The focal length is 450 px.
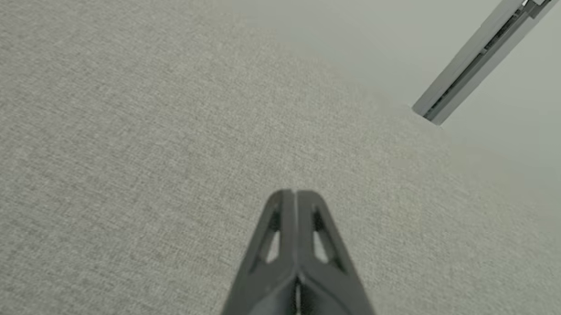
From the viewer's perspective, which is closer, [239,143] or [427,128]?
[239,143]

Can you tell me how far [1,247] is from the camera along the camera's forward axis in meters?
0.16

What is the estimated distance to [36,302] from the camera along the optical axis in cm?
15.1

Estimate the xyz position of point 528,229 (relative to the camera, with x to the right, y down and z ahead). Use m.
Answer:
(0.205, 0.060, 0.356)

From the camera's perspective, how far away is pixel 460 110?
800 millimetres

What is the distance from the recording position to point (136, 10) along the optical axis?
1.053ft

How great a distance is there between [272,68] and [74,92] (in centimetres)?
16.2

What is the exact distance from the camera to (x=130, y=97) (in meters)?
0.24

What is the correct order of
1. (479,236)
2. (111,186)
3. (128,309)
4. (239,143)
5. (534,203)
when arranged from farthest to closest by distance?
1. (534,203)
2. (479,236)
3. (239,143)
4. (111,186)
5. (128,309)

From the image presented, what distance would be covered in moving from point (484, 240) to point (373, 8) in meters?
0.52

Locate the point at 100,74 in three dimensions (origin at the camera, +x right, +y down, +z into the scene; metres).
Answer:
(-0.097, -0.045, 0.247)

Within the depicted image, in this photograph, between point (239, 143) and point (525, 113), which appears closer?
point (239, 143)

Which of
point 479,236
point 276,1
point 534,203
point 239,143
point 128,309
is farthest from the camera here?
point 276,1

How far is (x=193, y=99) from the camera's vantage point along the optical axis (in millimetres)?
267

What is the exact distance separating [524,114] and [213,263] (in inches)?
29.89

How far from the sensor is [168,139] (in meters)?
0.23

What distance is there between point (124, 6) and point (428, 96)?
0.60 meters

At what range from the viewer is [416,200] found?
30.2 cm

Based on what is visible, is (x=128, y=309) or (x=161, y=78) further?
(x=161, y=78)

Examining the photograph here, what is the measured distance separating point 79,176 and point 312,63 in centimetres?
26.1

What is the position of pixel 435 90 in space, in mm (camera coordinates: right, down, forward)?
(276, -119, 787)

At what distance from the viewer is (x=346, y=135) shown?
1.068 ft

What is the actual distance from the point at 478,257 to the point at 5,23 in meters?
0.31
